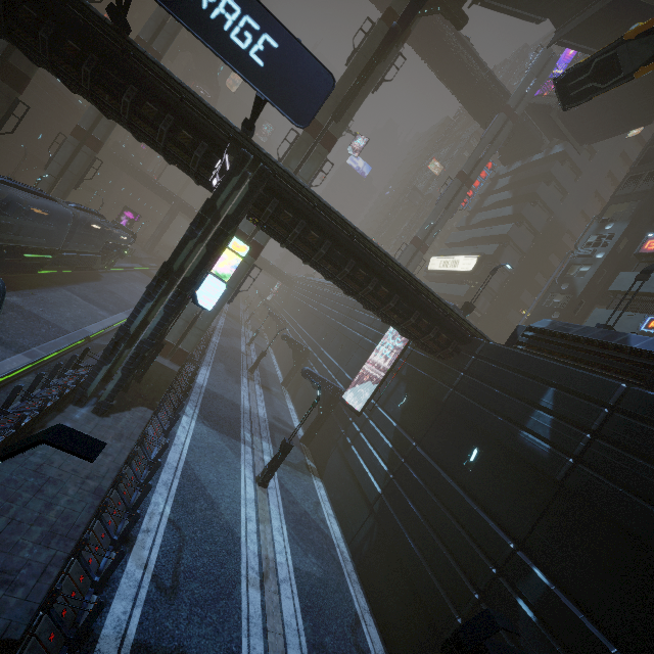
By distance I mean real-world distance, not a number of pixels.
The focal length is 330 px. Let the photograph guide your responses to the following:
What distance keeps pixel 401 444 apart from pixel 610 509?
28.4 ft

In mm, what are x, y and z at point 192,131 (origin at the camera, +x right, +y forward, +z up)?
(-4931, 12000, 7181)

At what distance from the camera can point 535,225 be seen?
1558 inches

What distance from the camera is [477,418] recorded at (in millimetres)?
13547

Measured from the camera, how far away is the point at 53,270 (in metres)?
26.8

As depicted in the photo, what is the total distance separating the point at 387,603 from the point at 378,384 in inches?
412

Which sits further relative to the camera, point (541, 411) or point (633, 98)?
point (633, 98)

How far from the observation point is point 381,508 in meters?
15.1

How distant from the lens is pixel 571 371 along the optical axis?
11477mm

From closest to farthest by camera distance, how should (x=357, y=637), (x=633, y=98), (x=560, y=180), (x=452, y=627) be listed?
(x=452, y=627) → (x=357, y=637) → (x=633, y=98) → (x=560, y=180)

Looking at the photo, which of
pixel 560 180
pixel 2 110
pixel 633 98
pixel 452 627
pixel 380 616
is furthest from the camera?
pixel 560 180

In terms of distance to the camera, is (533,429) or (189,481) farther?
(189,481)

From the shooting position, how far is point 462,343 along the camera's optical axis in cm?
1653

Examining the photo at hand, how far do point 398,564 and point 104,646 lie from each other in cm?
1008

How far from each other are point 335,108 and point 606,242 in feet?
78.6

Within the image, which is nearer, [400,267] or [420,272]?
[400,267]

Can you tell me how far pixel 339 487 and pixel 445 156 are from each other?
74.8 metres

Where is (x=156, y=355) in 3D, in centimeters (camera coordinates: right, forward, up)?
(-898, 1725, -148)

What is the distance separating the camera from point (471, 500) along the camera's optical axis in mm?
12086

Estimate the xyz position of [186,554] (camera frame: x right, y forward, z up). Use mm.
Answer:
(-4314, 10039, -6980)

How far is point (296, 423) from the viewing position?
27.3 meters

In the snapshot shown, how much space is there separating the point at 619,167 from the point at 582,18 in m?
27.2

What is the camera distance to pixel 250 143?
1184 centimetres
